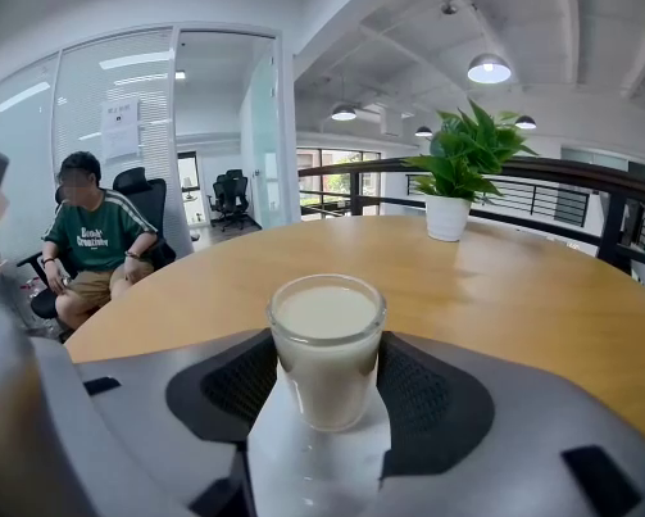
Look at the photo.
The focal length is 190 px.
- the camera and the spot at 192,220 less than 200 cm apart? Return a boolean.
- False
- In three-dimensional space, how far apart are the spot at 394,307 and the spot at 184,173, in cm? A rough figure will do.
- About 526 cm
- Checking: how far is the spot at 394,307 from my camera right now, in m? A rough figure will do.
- About 0.21 m
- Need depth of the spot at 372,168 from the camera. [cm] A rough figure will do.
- About 110 cm
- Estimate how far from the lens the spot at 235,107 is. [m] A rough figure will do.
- About 3.39 m
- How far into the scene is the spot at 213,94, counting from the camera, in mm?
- About 3033 mm
